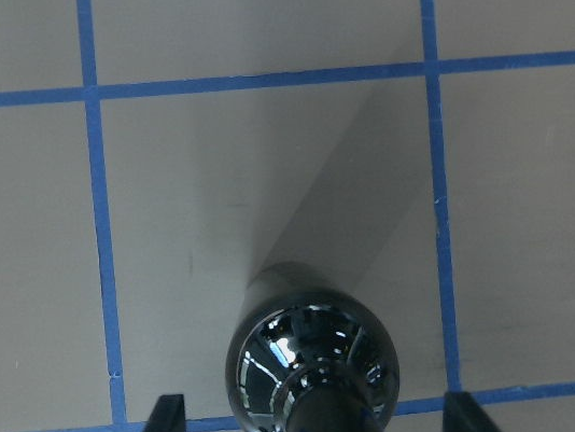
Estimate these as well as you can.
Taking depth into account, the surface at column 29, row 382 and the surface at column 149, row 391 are 0.084 meters apart.
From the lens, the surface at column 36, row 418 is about 0.344 meters away.
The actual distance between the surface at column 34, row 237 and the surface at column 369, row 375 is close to 0.259 meters.
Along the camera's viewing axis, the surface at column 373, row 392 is 0.201 meters out.
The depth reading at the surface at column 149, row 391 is 0.349 meters.
